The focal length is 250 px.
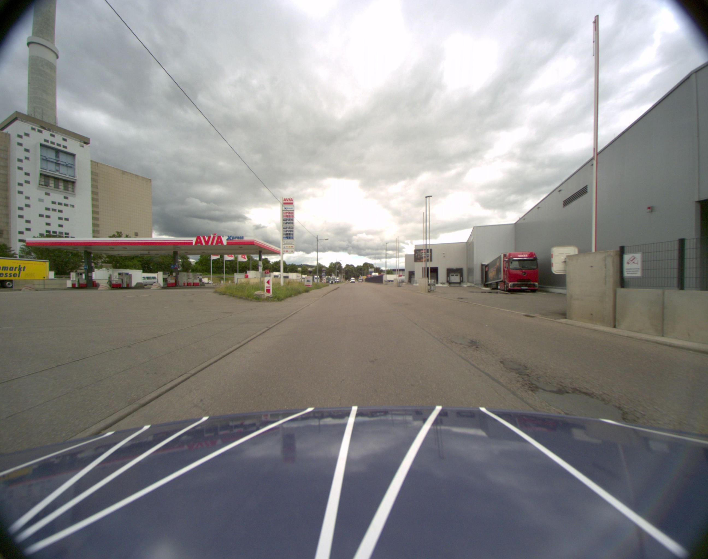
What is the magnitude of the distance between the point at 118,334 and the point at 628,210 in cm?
2339

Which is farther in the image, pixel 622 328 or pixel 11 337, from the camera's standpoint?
pixel 11 337

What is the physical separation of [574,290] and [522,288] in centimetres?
1736

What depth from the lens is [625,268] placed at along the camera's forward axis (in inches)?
249

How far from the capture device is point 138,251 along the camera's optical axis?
31382mm

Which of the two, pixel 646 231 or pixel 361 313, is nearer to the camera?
pixel 361 313

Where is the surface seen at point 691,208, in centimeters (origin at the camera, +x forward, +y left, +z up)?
(1010, -1365, 298)

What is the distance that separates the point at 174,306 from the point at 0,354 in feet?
27.8

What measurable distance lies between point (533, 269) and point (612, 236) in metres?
7.68

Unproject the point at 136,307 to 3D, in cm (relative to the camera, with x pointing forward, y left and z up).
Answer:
(1326, 1166, -134)

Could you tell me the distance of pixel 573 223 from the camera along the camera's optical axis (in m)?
19.6

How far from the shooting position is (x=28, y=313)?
11394 mm

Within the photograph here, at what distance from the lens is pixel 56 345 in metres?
6.04

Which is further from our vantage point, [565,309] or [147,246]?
[147,246]

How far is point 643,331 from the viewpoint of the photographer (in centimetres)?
592

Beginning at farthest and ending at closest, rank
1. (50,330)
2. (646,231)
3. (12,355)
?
(646,231) → (50,330) → (12,355)

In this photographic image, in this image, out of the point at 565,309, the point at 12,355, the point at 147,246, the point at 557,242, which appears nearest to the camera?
the point at 12,355

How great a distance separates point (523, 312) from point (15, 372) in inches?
548

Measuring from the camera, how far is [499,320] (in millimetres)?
8741

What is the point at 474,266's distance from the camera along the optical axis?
39031 mm

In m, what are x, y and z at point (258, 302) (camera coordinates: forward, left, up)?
(15.90, 6.17, -1.28)

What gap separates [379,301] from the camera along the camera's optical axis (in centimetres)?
1608

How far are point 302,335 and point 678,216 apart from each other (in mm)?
16255
